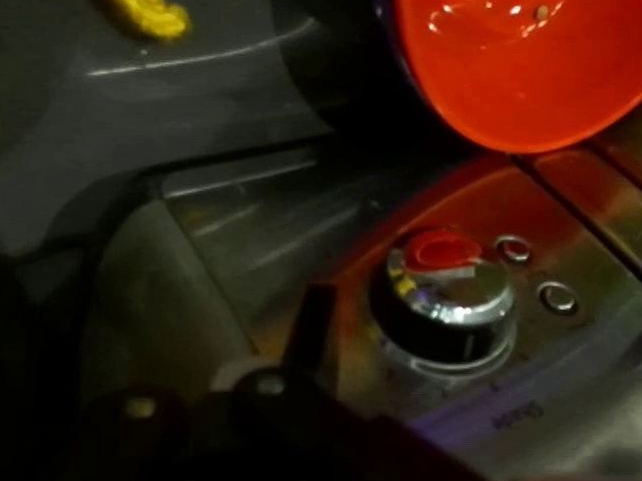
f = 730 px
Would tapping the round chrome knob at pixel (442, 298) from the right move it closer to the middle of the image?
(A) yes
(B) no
A

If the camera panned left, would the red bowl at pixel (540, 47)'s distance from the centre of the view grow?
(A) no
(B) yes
B

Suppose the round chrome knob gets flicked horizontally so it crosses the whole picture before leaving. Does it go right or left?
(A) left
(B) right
A

